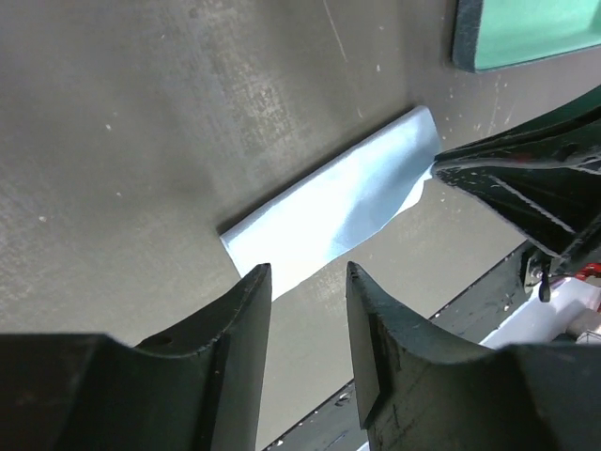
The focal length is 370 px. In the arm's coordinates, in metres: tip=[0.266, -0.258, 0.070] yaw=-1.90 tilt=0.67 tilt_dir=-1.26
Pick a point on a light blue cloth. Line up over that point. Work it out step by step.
Light blue cloth: at (329, 207)
Spot straight below the gripper: (249, 219)
Offset right in the image ≈ 0.051 m
Offset up in the image ≈ -0.006 m (as if seen from straight overhead; perspective puts the point's pixel above the landing spot)
Image right, in the arm's axes = (cos(yaw), sin(yaw)) = (cos(-1.90), sin(-1.90)) = (-0.323, -0.946)
Image up, in the arm's axes = (-sin(yaw), cos(yaw)) = (0.946, -0.323)
Move = offset right × image right + offset up × image up = 0.051 × (-0.323, -0.946) + (-0.006) × (0.946, -0.323) = (-0.022, -0.046) m
New position = tip + move = (0.266, -0.258) + (-0.022, -0.046) = (0.244, -0.304) m
Length of the move = √((-0.022)² + (-0.046)²) = 0.051 m
Lined up already (within 0.02 m)? 0.051 ≥ 0.02, so no
